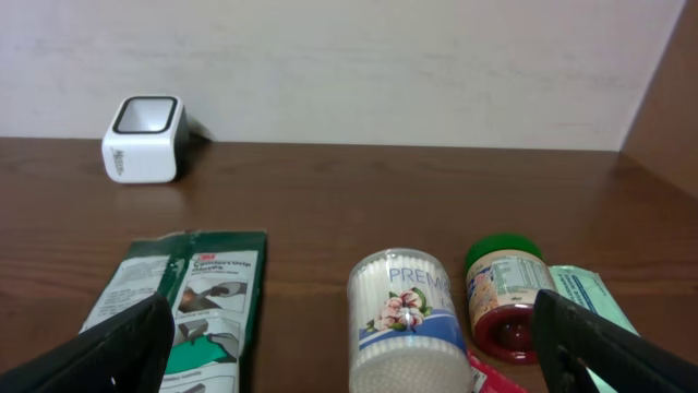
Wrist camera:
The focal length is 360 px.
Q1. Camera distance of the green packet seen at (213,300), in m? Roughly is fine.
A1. around 0.28 m

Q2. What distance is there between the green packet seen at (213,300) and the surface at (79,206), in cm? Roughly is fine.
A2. around 26 cm

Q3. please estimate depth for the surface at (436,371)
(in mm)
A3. around 201 mm

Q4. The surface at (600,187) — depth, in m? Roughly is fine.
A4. around 0.53 m

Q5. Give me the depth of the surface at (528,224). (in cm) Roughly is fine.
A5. around 44 cm

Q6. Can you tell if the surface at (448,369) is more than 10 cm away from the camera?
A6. yes

